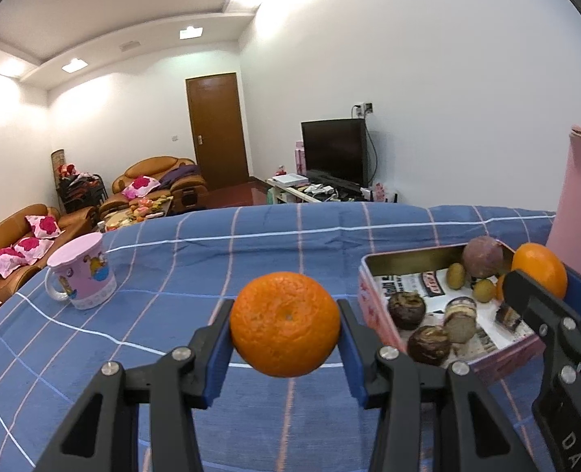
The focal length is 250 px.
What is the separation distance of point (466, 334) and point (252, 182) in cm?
441.6

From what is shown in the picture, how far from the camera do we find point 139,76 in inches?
117.07

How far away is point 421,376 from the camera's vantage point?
0.066 metres

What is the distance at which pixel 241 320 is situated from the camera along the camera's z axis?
9.1 cm

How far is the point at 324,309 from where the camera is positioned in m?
0.095

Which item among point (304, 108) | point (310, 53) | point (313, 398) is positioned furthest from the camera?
point (304, 108)

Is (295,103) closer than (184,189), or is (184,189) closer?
(295,103)

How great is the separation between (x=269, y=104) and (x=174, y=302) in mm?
3207

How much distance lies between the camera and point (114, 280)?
307mm

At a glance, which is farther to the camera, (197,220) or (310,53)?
(310,53)

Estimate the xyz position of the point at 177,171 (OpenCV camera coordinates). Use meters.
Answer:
(-1.607, -0.923, 3.217)

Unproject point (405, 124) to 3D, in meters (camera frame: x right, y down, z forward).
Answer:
(0.664, -0.644, 1.222)

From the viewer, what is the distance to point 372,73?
4.279ft

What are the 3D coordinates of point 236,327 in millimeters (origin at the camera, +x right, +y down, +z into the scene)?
(-21, 36, 92)

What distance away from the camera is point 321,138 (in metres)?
1.801

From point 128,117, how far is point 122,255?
417.1cm

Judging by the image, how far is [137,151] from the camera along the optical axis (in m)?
3.398

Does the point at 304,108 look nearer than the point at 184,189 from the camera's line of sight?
Yes

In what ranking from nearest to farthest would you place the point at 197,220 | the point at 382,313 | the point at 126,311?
the point at 382,313 < the point at 126,311 < the point at 197,220

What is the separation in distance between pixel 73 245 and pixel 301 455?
380 millimetres

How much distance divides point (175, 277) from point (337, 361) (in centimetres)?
23.6

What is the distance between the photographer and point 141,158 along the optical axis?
346.0 centimetres

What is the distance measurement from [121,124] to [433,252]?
4517 millimetres
